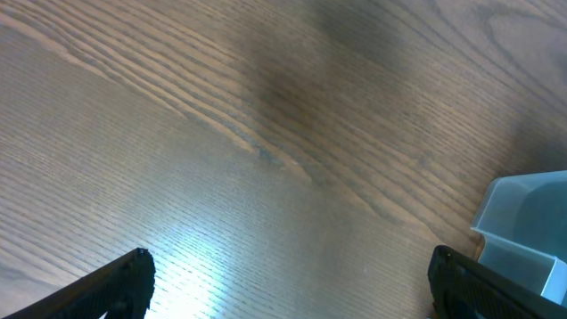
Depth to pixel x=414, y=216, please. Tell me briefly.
Close to 30 centimeters.
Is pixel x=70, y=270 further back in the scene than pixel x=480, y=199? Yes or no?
No.
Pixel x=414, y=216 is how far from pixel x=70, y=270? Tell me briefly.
About 33 centimeters apart.
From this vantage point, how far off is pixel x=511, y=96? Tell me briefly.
I'd say 31 centimeters.
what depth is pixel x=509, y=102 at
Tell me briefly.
Looks like 31 centimeters.
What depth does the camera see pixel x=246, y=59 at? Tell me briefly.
It's roughly 29 centimeters from the lens.
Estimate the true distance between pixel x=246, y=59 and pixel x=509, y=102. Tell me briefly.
My estimate is 29 centimeters.
